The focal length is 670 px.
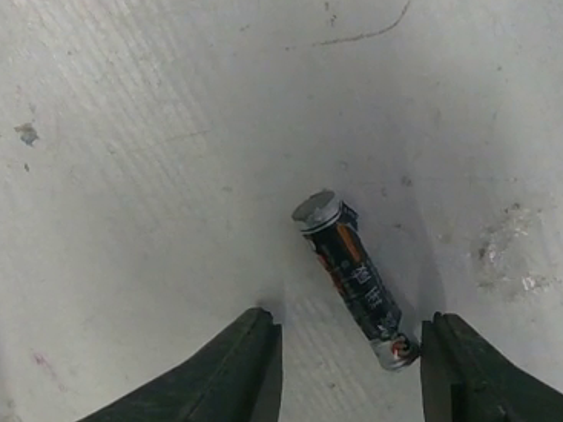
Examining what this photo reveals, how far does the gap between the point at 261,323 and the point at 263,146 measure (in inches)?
1.40

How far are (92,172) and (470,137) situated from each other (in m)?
0.077

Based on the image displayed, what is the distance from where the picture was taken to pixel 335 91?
0.131 m

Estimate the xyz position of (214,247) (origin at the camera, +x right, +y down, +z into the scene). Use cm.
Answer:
(-1.4, 0.8, 14.5)

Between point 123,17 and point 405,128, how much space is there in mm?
57

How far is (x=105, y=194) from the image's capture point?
0.142m

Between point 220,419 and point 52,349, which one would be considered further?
point 52,349

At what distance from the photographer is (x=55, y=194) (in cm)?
14.3

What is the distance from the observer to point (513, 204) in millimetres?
137

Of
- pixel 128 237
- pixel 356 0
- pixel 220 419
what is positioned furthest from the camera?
pixel 128 237

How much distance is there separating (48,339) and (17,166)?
0.041m

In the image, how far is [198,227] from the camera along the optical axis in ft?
0.471

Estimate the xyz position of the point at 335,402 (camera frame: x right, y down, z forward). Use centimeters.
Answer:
(1.3, 4.6, 15.8)

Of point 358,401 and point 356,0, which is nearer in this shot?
point 356,0

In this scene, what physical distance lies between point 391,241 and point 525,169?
3.2cm

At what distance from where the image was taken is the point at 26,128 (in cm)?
13.8

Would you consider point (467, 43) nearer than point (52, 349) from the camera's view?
Yes

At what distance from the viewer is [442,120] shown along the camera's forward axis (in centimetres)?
13.2

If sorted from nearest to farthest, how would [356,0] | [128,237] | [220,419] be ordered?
[220,419] → [356,0] → [128,237]

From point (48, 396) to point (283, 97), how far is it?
91 millimetres

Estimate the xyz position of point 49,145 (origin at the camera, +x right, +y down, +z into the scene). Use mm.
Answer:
(-45, -13, 139)

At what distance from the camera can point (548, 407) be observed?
3.37 inches

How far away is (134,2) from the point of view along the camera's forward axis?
0.420ft
